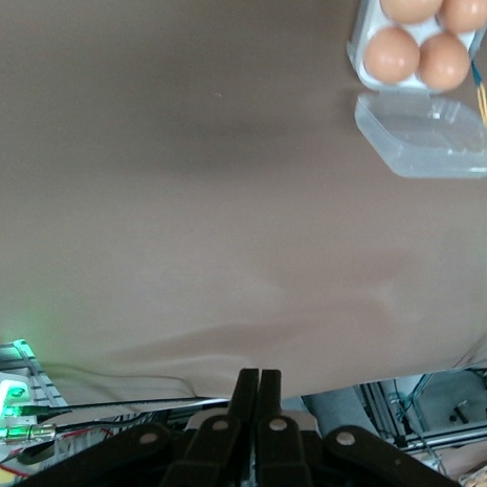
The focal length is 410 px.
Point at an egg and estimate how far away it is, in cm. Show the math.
Location: (410, 4)
Opposite edges: (381, 4), (441, 4)
Span in the image = 441 − 381 = 60 px
Real span ≈ 4.2 cm
Distance from the camera = focal length × real span ÷ span in the image = 410 × 4.2 ÷ 60 = 28.7 cm
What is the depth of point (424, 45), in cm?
32.8
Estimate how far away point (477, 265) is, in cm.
62.2
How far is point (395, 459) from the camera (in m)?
0.100
